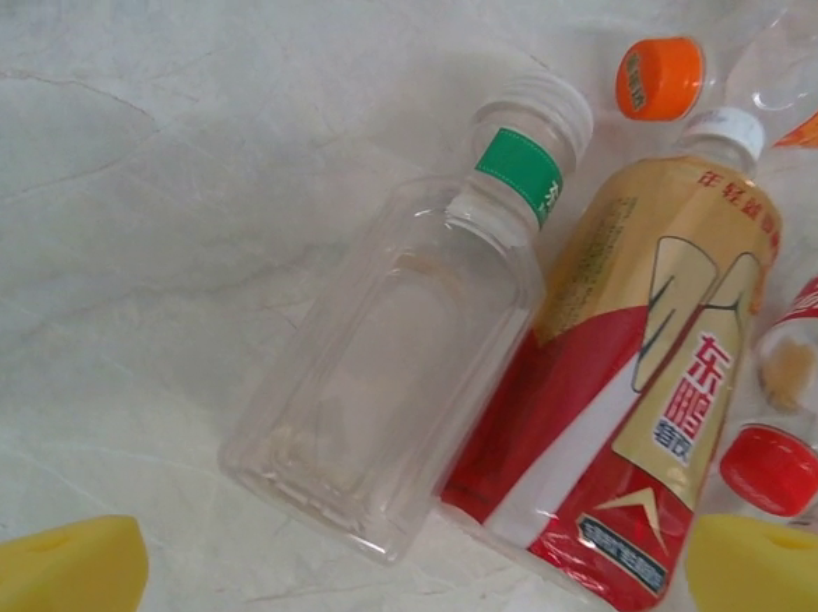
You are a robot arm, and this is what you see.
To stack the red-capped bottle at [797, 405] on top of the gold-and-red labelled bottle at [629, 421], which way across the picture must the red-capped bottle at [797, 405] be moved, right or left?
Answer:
left
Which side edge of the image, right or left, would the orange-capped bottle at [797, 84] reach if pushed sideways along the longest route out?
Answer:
left
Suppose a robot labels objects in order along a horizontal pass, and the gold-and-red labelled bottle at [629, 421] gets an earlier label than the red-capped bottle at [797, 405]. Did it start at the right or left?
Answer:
left
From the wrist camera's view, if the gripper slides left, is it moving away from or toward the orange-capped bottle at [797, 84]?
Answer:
away from
